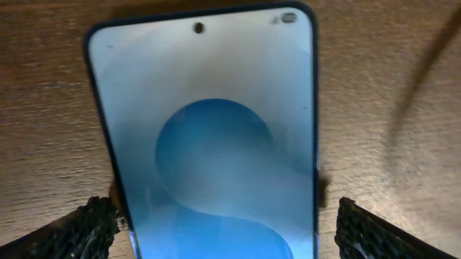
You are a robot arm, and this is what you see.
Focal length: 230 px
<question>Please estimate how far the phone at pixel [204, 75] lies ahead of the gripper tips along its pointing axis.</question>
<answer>0.8 cm</answer>
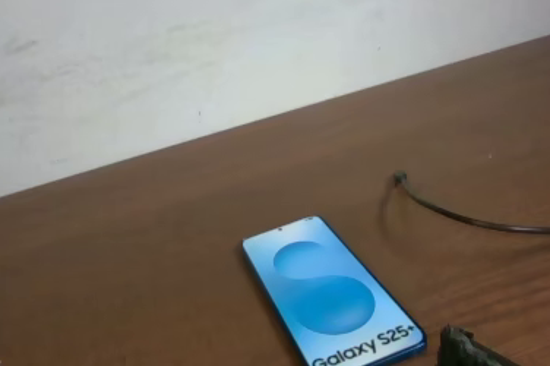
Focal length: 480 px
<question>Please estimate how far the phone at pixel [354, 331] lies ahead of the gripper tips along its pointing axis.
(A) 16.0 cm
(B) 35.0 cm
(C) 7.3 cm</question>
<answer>A</answer>
